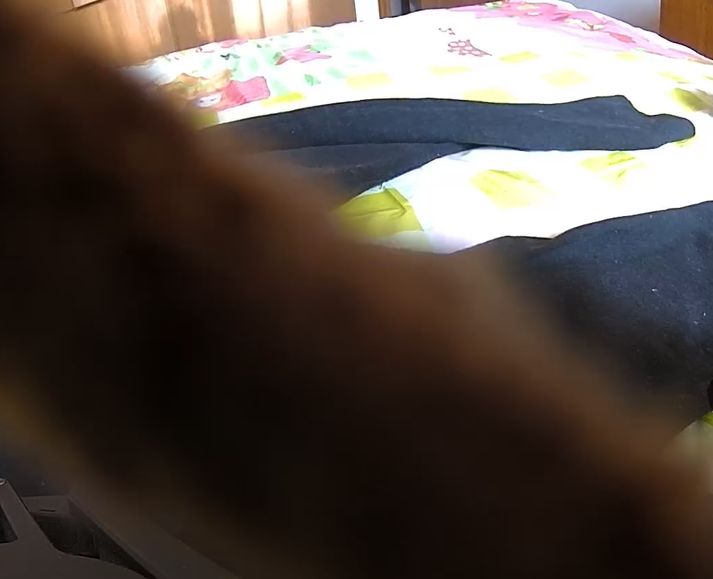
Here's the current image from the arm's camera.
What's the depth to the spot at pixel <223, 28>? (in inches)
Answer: approximately 80.7 in
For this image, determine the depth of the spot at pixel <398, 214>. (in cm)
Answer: approximately 34.3 cm
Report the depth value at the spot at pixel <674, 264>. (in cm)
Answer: approximately 23.2 cm
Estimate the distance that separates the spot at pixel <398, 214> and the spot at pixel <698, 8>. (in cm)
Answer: approximately 161.7 cm
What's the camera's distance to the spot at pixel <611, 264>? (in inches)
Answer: approximately 9.3 in
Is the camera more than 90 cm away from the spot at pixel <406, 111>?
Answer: nope
